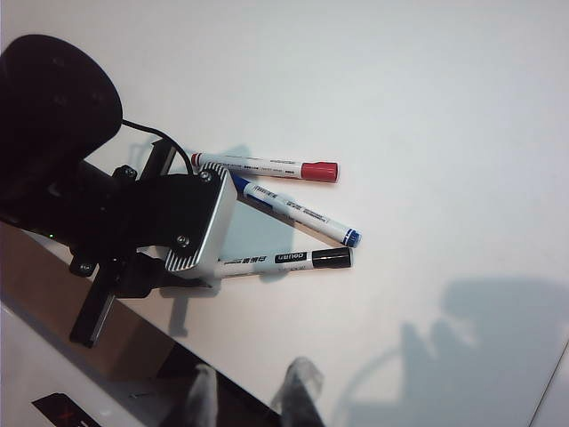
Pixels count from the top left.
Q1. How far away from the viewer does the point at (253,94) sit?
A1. Measured from the camera, the point at (253,94) is 411 millimetres away.

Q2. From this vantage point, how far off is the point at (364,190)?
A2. The point at (364,190) has a depth from the camera of 358 millimetres.

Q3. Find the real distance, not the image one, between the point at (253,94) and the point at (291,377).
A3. Between the point at (253,94) and the point at (291,377), the distance is 269 millimetres.

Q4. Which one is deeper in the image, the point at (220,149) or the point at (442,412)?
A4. Checking the point at (442,412) against the point at (220,149), the farther from the camera turns out to be the point at (220,149).

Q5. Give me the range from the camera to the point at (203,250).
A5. The point at (203,250) lies at roughly 230 millimetres from the camera.

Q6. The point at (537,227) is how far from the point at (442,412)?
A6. From the point at (442,412) to the point at (537,227) it is 159 millimetres.

